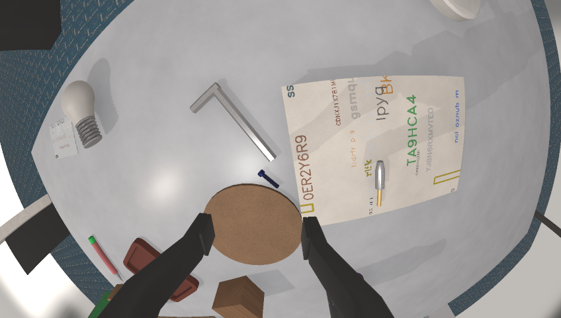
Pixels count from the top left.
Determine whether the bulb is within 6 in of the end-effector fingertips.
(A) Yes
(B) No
B
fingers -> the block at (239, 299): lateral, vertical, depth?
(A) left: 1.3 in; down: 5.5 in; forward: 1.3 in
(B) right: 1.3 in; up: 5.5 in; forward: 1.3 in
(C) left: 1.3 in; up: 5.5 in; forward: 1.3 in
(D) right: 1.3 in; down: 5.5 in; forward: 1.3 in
A
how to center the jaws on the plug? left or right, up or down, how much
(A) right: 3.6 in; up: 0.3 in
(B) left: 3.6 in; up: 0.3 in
A
